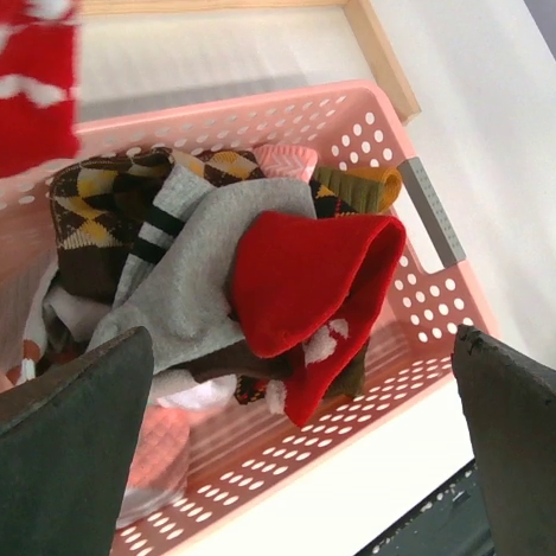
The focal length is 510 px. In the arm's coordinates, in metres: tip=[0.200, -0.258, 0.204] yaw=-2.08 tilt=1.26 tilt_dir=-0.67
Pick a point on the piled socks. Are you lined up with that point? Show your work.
Piled socks: at (300, 279)
Going straight down, the gripper lands at: (182, 394)
Offset right in the image ≈ 0.038 m
Offset up in the image ≈ 0.051 m
Image right, in the arm's axes = (cos(yaw), sin(yaw)) = (cos(-2.08), sin(-2.08)) = (-0.487, -0.873)
Image up, in the arm's axes = (-sin(yaw), cos(yaw)) = (0.873, -0.487)
Move = offset right * image right + offset up * image up = 0.038 * (-0.487, -0.873) + 0.051 * (0.873, -0.487) = (0.026, -0.058) m
Goal = tip + move = (0.200, -0.258) + (0.026, -0.058) = (0.226, -0.316) m
Distance to move = sqrt(0.026^2 + (-0.058)^2) = 0.064 m
Lined up (within 0.02 m)? 0.064 >= 0.02, so no
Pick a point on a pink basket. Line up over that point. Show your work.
Pink basket: at (435, 314)
Going straight down, the gripper lands at: (182, 394)
Offset right in the image ≈ 0.182 m
Offset up in the image ≈ 0.068 m
Image right, in the arm's axes = (cos(yaw), sin(yaw)) = (cos(-2.08), sin(-2.08)) = (-0.487, -0.873)
Image up, in the arm's axes = (-sin(yaw), cos(yaw)) = (0.873, -0.487)
Move = offset right * image right + offset up * image up = 0.182 * (-0.487, -0.873) + 0.068 * (0.873, -0.487) = (-0.029, -0.192) m
Goal = tip + move = (0.200, -0.258) + (-0.029, -0.192) = (0.171, -0.450) m
Distance to move = sqrt((-0.029)^2 + (-0.192)^2) = 0.194 m
Lined up before the move (within 0.02 m)? 0.194 >= 0.02, so no
